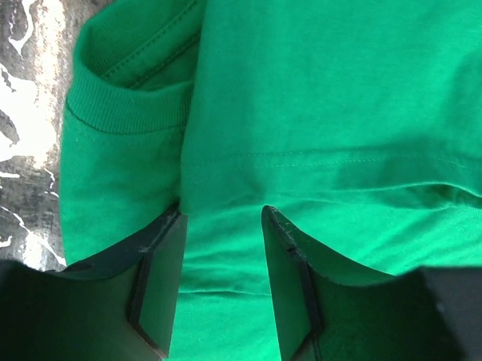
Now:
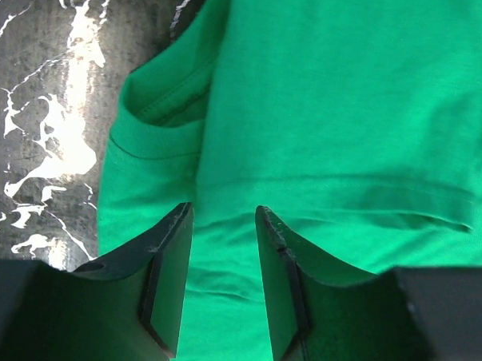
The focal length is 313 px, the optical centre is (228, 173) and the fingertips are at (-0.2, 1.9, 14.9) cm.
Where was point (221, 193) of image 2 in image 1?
[213, 174]
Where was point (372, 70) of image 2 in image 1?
[395, 17]
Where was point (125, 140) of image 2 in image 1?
[87, 110]
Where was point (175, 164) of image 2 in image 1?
[154, 141]
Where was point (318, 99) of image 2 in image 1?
[329, 53]
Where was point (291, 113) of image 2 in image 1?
[297, 71]
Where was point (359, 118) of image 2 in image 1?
[375, 78]
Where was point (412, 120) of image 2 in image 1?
[435, 81]
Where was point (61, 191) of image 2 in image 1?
[14, 178]
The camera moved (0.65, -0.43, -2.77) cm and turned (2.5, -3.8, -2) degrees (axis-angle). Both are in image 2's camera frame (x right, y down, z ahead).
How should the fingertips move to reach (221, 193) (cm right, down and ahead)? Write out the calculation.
Same point in image 1: (213, 174)
Lens distortion: small
With the camera's turn undone = (213, 174) rotated by (-2.5, 3.8, 2) degrees = (234, 188)
Parallax in x = 234 − 221 = 13 px
Pixels from centre = 234 − 228 = 6 px
Depth = (focal length × move right − pixels from centre × move ahead) ÷ parallax = (313 × 0.65 − 6 × (-2.77)) ÷ 13 = (203.45 − (-16.62)) ÷ 13 = 220.07 ÷ 13 = 16.9 cm
Right of the camera = (x − centre x) × depth ÷ focal length = (221 − 228) × 16.9 ÷ 313 = -0.4 cm
Down from the camera = (y − centre y) × depth ÷ focal length = (193 − 173) × 16.9 ÷ 313 = 1.1 cm
From the fingertips = (right, down, depth) − fingertips = (-0.4, 1.1, 16.9) − (-0.2, 1.9, 14.9) = (-0.2, -0.8, 2.0) cm
Between the fingers? no
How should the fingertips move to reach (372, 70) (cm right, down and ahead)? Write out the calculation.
Same point in image 1: (395, 17)
Lens distortion: small
With the camera's turn undone = (395, 17) rotated by (-2.5, 3.8, 2) degrees = (424, 34)
Parallax in x = 424 − 372 = 52 px
Pixels from centre = 424 − 228 = 196 px
Depth = (focal length × move right − pixels from centre × move ahead) ÷ parallax = (313 × 0.65 − 196 × (-2.77)) ÷ 52 = (203.45 − (-542.92)) ÷ 52 = 746.37 ÷ 52 = 14.4 cm
Right of the camera ≈ 6.7 cm
Down from the camera ≈ -4.8 cm
From the fingertips = (right, down, depth) − fingertips = (6.7, -4.8, 14.4) − (-0.2, 1.9, 14.9) = (6.9, -6.7, -0.5) cm
Between the fingers? no
